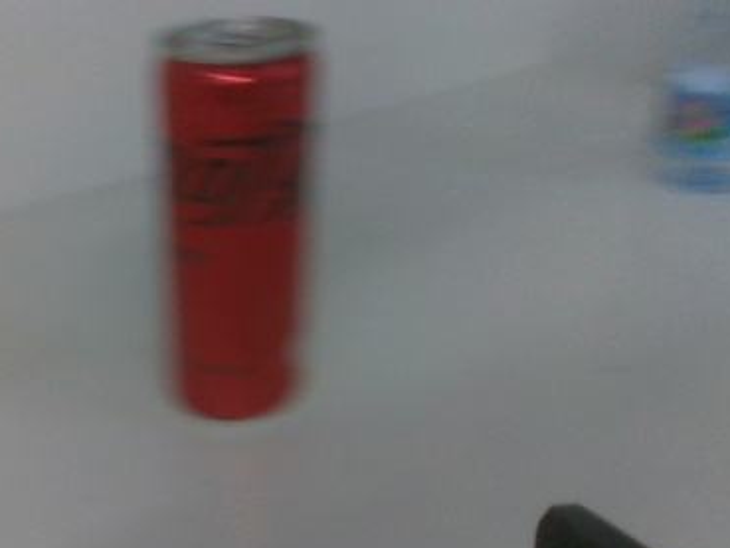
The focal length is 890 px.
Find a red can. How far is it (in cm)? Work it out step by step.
Position in the image: (236, 208)
Edge pixels: (171, 219), (303, 219)
Size in pixels = 303 - 171 = 132 px
True size ≈ 4.8 cm
Distance = focal length · true size / size in pixels = 890 · 4.8 / 132 = 32.4 cm
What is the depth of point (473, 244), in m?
0.533
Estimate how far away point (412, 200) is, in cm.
59.2
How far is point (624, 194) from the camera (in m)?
0.589
